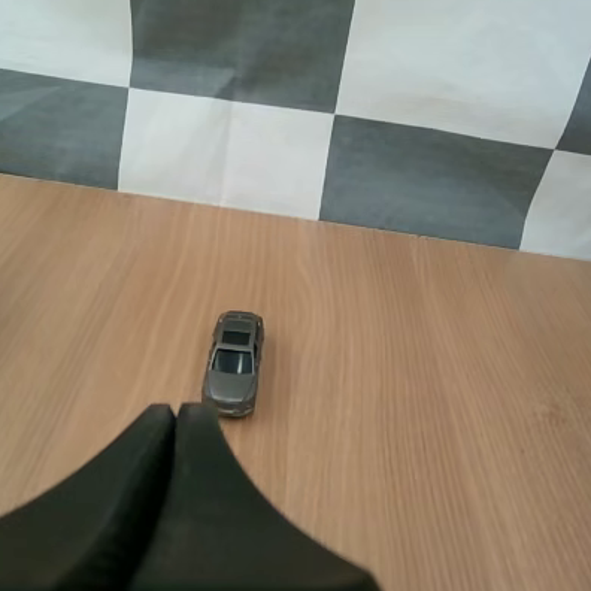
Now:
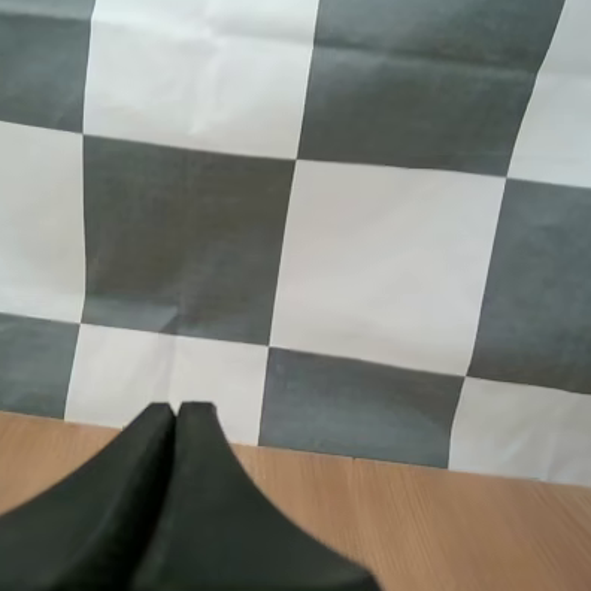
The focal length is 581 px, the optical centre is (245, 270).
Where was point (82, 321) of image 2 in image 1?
[131, 85]
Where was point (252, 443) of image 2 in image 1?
[313, 218]
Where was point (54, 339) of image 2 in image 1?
[102, 105]
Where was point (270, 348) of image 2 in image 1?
[336, 116]
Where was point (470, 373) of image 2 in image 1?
[561, 146]
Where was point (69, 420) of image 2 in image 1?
[123, 190]
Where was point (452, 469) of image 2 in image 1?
[524, 250]
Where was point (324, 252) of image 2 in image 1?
out of view
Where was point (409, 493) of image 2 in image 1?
[477, 270]
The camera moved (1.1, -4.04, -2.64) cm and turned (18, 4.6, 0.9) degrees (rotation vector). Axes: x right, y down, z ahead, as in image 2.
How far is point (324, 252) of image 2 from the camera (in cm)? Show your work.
In image 1: out of view, so can't triangulate
Depth by eye ~ 44.9 cm
